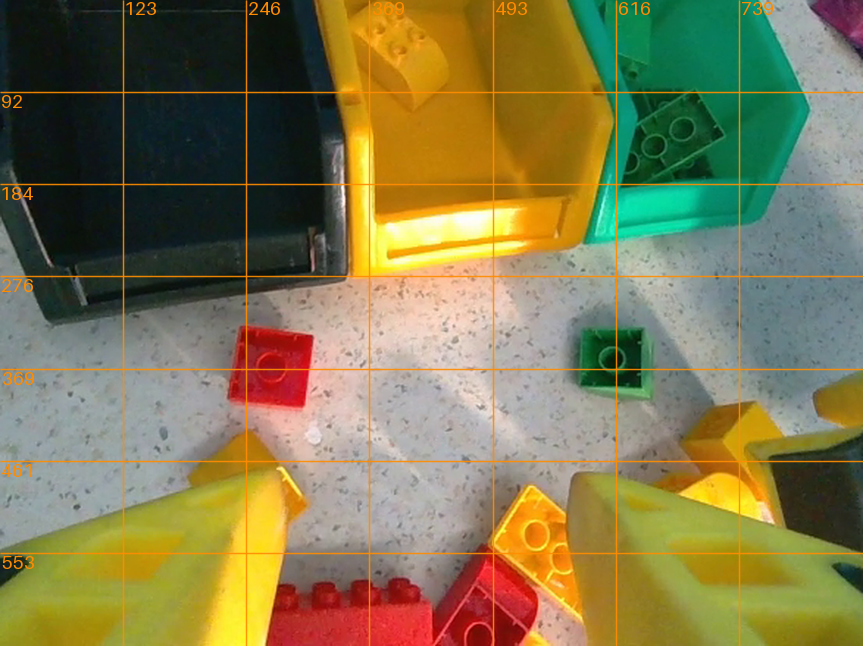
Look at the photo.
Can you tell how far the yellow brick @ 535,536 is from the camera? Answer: 251 mm
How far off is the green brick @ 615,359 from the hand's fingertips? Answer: 221 mm
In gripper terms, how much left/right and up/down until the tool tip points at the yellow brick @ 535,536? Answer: 49 mm to the right and 137 mm down
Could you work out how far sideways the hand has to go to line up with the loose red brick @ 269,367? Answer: 66 mm to the left
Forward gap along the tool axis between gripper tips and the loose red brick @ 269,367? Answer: 133 mm
